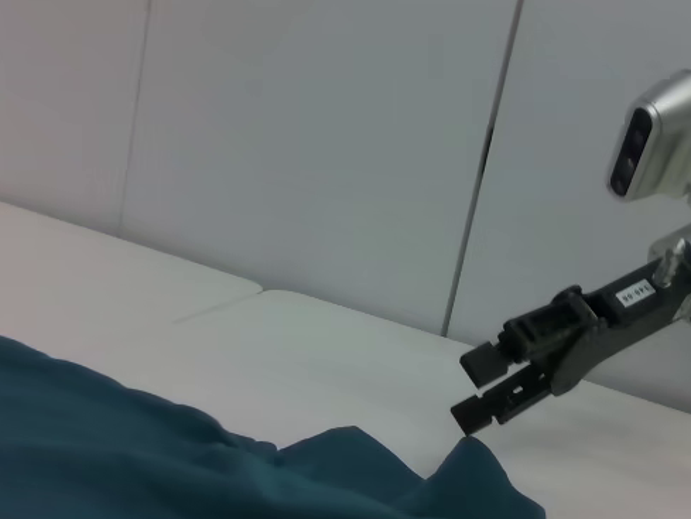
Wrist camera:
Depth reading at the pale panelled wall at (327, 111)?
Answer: 87.4cm
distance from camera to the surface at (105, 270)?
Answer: 83.8cm
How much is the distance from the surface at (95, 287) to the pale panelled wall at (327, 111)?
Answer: 28.8cm
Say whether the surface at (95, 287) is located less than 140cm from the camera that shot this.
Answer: yes
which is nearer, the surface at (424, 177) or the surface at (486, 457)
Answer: the surface at (486, 457)
